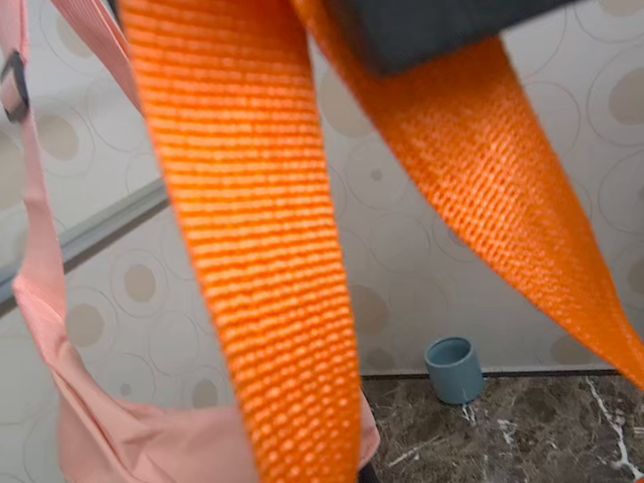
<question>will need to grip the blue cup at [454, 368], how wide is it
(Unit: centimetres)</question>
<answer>Approximately 7.5 centimetres.</answer>
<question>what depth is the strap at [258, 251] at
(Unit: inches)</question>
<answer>Approximately 2.5 inches.</answer>
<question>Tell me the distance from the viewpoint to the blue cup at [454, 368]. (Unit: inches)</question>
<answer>Approximately 26.0 inches.</answer>
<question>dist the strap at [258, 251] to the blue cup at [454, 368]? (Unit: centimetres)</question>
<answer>Approximately 63.5 centimetres.</answer>
